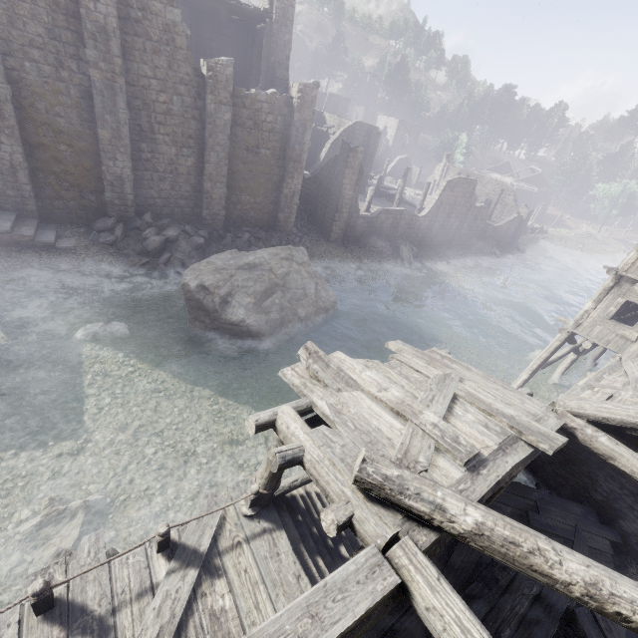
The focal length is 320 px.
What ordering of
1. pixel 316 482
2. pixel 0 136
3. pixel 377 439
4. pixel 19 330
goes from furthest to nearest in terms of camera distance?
1. pixel 0 136
2. pixel 19 330
3. pixel 377 439
4. pixel 316 482

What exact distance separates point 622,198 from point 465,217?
52623mm

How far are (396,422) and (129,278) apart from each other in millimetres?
15784

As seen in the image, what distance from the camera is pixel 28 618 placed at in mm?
4445

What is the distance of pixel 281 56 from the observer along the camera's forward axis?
68.8 feet

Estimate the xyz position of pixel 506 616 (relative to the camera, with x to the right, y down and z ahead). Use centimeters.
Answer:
(334, 529, 567)

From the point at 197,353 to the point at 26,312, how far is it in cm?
668

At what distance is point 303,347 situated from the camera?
6.13 metres

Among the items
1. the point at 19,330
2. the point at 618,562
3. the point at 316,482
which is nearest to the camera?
the point at 316,482

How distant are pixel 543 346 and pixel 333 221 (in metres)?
17.8

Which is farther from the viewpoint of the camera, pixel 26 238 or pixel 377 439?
pixel 26 238

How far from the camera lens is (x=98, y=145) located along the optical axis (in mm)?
15859

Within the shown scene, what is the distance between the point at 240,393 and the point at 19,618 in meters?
8.04

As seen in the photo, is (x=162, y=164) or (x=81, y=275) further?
(x=162, y=164)

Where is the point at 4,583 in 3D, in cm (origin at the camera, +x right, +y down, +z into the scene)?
(-634, 533, 643)

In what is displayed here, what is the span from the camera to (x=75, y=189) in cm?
1648

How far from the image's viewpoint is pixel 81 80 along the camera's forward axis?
14.4 metres

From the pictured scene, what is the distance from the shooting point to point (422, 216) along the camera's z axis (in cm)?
3044

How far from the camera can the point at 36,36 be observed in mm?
13078

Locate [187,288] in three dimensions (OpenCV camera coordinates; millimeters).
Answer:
(-5262, -1220, 12805)

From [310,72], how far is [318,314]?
84.7m

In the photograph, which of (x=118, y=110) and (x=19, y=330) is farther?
(x=118, y=110)

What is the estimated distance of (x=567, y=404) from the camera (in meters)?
5.99
